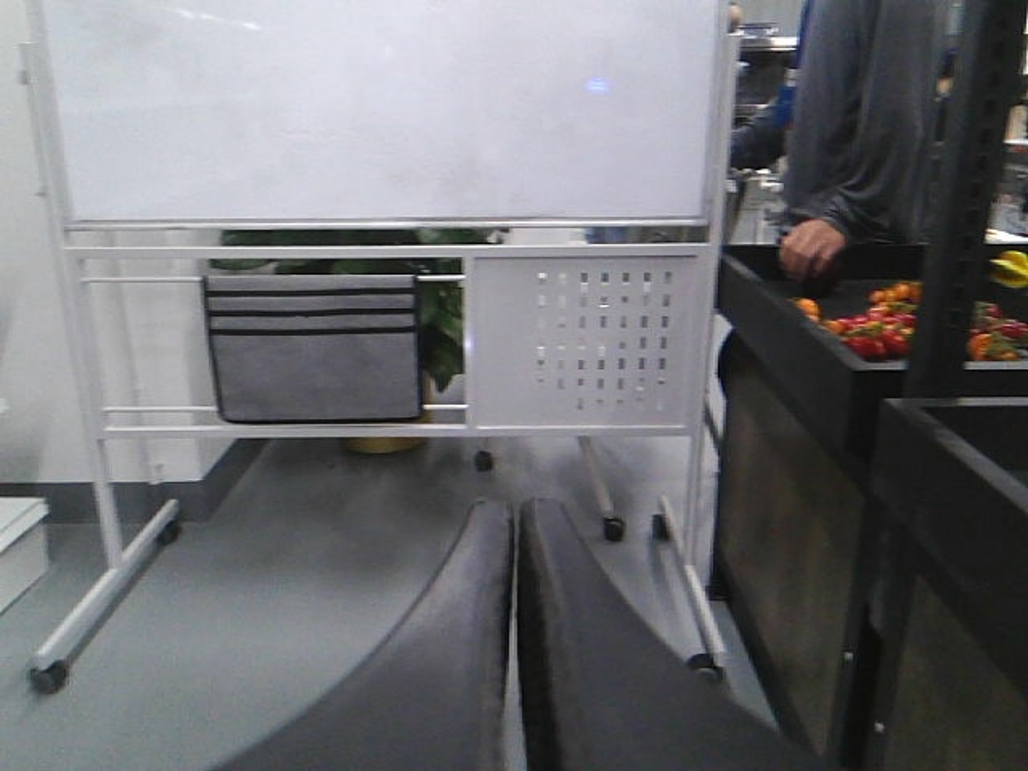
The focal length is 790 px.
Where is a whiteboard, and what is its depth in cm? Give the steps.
Position in the image: (209, 111)
Edges: (52, 111), (717, 111)
Span in pixels = 717 - 52 = 665 px
True span ≈ 115.8 cm
Depth = focal length · true span / span in pixels = 790 · 115.8 / 665 = 137.6 cm
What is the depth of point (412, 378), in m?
1.404
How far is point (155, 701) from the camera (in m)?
1.450
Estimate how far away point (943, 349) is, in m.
0.801
